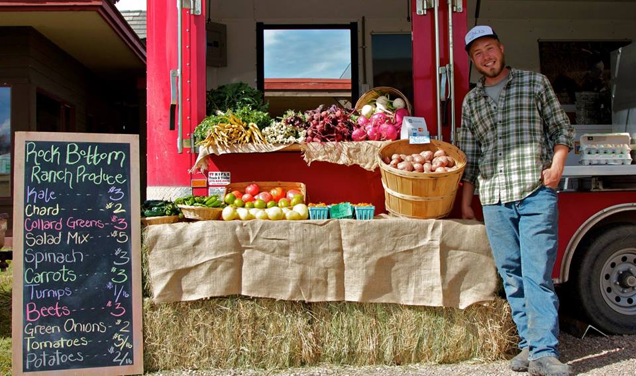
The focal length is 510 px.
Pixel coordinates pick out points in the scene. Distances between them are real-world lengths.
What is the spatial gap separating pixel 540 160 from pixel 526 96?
1.56ft

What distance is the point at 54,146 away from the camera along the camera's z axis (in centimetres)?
366

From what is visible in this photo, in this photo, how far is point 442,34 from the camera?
4.41 metres

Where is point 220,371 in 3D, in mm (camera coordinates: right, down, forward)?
(-701, 1321, 3703)

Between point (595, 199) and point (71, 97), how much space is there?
913cm

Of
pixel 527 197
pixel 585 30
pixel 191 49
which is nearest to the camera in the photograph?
pixel 527 197

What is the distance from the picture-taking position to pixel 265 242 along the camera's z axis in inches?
147

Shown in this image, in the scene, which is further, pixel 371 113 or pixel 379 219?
pixel 371 113

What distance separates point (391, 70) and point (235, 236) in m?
4.73

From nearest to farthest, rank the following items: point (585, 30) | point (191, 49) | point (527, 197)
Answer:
point (527, 197) < point (191, 49) < point (585, 30)

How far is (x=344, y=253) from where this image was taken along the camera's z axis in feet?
12.3

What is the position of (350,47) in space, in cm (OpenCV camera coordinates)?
(48, -212, 773)

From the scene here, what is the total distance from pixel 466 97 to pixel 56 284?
3336 mm

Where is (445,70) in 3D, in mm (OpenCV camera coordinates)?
(1074, -987, 4316)

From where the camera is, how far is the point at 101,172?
3.69 m

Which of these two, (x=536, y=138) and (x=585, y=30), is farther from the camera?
(x=585, y=30)

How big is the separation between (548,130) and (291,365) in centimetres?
254

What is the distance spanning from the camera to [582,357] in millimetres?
3908

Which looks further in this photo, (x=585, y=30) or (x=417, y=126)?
(x=585, y=30)

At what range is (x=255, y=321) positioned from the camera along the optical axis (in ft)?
12.3

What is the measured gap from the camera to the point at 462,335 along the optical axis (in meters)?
3.78

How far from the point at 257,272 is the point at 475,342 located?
1.70 m

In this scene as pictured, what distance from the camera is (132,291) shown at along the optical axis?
12.0 ft
